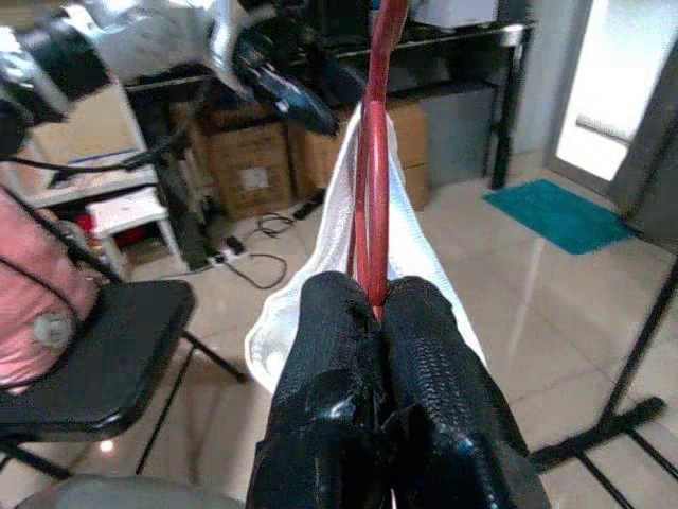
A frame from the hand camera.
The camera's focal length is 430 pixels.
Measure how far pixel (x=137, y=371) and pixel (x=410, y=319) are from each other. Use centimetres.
About 84.8 cm.

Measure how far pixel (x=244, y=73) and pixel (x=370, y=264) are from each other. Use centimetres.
About 24.3 cm.

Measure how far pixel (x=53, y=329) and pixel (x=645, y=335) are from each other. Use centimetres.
About 108.4 cm.

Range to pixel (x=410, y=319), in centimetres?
About 7.3 cm.

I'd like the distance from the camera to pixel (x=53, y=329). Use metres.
About 0.806 m.

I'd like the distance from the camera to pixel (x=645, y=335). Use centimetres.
About 74.5 cm.

